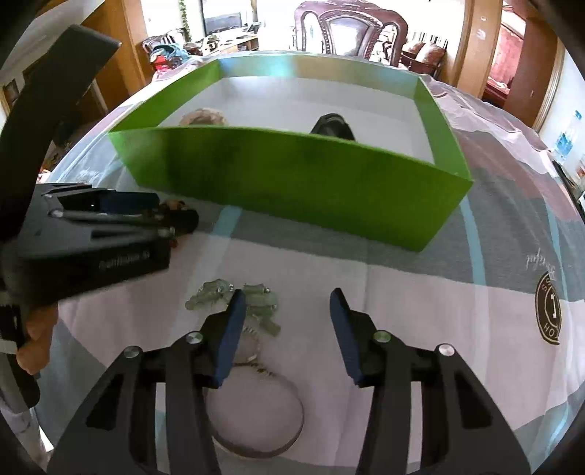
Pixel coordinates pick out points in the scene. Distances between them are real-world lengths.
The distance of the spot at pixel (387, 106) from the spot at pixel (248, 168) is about 20.8 cm.
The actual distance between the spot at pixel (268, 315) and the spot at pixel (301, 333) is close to 2.3 cm.
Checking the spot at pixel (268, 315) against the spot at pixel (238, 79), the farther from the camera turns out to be the spot at pixel (238, 79).
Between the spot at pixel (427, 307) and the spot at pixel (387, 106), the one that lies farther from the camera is the spot at pixel (387, 106).
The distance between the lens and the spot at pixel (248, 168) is 13.1 cm.
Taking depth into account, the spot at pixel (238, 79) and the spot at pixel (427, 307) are 34.5 cm apart.
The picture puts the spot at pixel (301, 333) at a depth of 12.3 cm.
